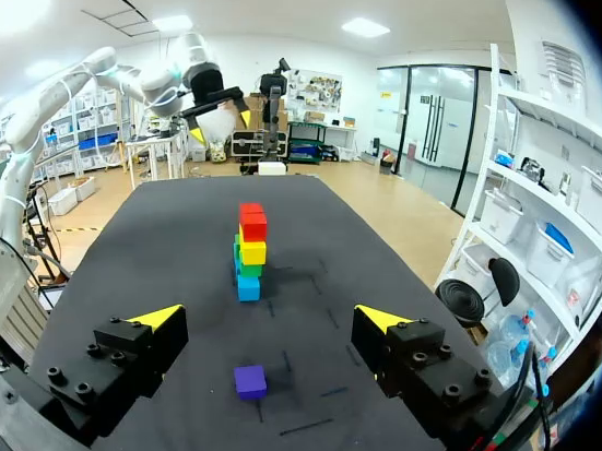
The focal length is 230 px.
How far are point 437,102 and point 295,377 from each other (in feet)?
14.26

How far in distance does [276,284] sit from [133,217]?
42.7 centimetres

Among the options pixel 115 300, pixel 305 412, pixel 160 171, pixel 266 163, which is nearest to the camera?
pixel 305 412

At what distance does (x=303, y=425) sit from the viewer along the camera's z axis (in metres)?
0.17

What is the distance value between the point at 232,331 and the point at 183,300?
0.313 feet

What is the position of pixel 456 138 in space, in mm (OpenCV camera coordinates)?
(2512, -1384, 2891)

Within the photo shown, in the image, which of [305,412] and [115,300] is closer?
[305,412]

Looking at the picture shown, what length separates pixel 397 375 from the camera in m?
0.06

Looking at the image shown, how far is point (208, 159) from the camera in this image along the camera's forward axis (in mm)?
3837

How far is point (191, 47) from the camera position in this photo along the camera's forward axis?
378 mm

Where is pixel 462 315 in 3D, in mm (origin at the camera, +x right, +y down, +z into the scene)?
(756, 401, 813)

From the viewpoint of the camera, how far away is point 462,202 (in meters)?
2.94

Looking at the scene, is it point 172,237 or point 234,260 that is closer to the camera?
point 234,260

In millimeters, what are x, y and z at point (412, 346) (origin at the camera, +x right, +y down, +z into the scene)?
(40, 42, 66)

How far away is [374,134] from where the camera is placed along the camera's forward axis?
4.77 m

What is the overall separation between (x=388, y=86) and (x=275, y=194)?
188.01 inches

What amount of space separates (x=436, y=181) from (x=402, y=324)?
4.12 metres

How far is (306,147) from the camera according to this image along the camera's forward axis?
4034 mm

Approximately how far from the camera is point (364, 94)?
13.988 ft

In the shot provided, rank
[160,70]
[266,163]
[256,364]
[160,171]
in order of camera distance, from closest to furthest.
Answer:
[256,364] → [160,70] → [266,163] → [160,171]

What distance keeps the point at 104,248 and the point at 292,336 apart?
0.43 meters

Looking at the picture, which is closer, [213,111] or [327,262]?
[327,262]

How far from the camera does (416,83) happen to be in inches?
131.19
